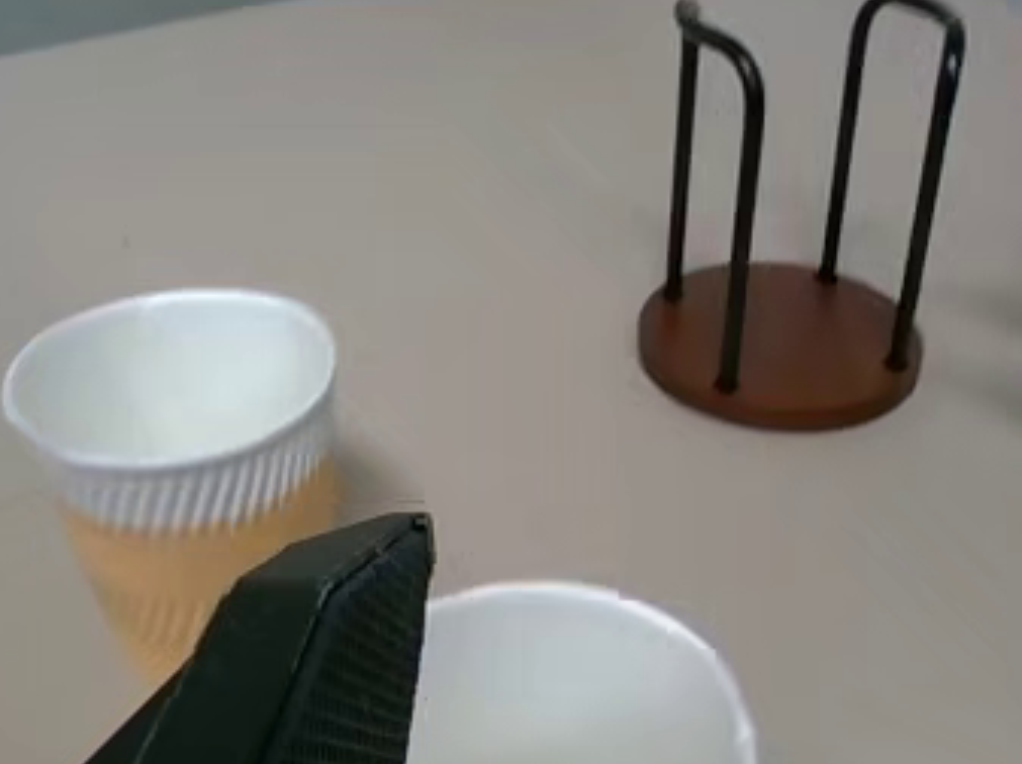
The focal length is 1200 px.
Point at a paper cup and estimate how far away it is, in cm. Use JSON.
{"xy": [177, 410], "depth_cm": 30.6}
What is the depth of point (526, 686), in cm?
21.9
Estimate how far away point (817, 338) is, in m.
0.424
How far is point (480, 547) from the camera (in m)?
0.353
